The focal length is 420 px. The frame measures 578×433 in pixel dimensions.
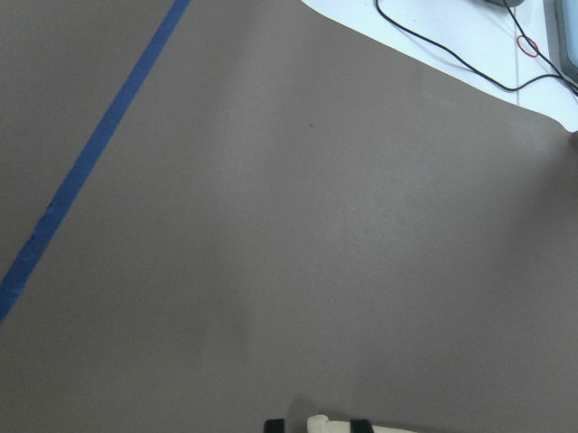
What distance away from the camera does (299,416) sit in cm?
22.1

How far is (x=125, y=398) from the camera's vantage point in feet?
0.657

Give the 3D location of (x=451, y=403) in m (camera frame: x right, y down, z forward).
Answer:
(0.097, 0.111, 0.251)

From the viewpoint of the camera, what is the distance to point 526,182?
1.161 ft

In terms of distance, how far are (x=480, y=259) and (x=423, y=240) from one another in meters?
0.048

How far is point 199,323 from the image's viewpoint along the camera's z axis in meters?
0.225

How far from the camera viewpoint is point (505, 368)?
0.273 metres

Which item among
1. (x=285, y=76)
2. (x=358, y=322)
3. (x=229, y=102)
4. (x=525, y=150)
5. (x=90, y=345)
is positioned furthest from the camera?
(x=525, y=150)

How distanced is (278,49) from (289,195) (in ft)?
0.416

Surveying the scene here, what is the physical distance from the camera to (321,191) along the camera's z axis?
285 mm

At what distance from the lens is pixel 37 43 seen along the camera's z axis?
26.1 cm

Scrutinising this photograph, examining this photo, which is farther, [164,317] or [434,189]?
[434,189]

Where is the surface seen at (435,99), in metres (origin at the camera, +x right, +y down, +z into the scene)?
(0.125, -0.102, 0.360)

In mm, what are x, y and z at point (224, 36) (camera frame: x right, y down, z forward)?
(-48, -136, 313)

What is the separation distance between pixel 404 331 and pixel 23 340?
0.207 meters

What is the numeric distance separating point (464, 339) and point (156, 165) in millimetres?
224

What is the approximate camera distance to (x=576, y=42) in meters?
0.635

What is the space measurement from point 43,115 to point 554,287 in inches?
14.48

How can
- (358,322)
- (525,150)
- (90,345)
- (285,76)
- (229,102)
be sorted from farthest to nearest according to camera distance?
(525,150), (285,76), (229,102), (358,322), (90,345)

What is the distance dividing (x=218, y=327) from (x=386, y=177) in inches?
6.40

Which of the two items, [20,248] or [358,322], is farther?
[358,322]

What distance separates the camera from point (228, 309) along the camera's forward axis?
0.764ft

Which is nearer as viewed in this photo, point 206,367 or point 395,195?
point 206,367
